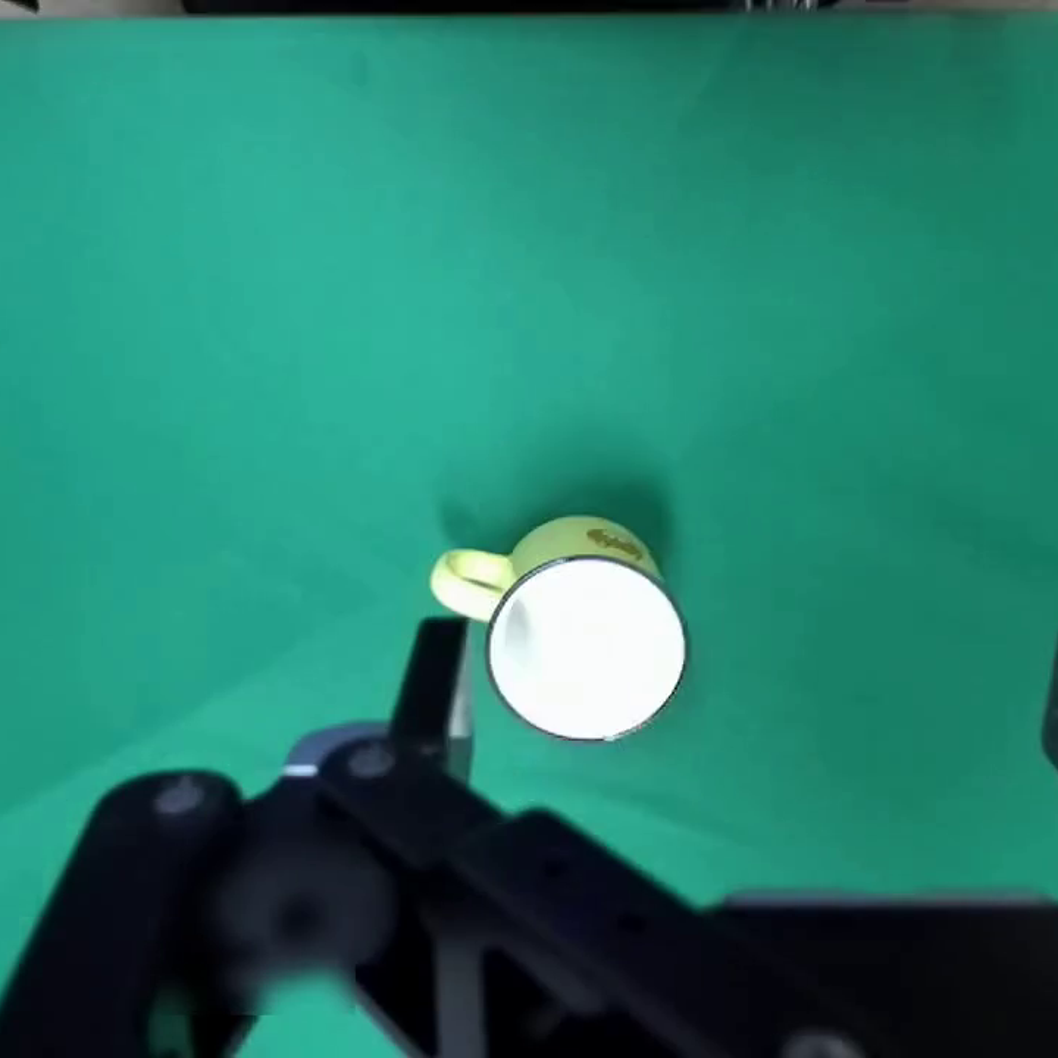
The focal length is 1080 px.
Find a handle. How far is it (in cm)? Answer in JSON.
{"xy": [472, 575], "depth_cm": 52.4}
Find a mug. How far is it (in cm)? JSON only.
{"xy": [569, 597], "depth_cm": 49.4}
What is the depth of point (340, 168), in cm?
51.3
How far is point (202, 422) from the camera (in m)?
0.550
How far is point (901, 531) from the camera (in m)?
0.584
